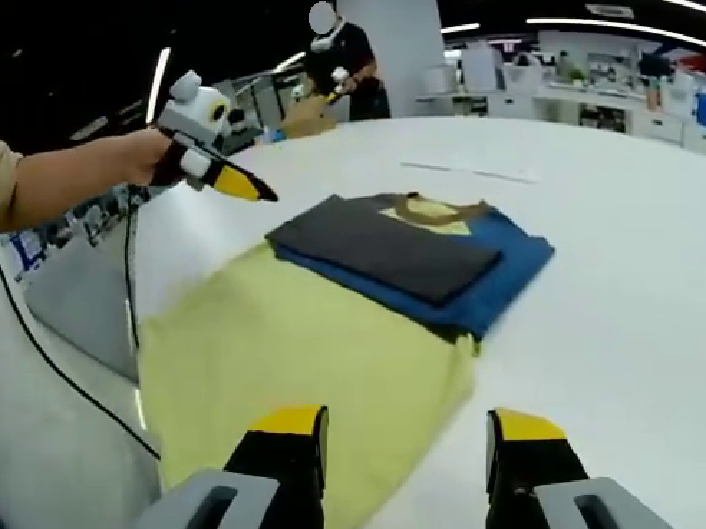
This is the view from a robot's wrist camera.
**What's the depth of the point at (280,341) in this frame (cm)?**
The camera is 25.8 centimeters from the point at (280,341).

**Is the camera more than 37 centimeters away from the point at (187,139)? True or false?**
false

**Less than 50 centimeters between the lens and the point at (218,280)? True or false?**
true

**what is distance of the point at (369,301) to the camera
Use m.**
The point at (369,301) sits about 0.268 meters away.

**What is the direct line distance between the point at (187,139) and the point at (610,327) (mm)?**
Estimated: 437 millimeters.

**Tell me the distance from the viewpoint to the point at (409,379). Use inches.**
It's about 7.6 inches away.

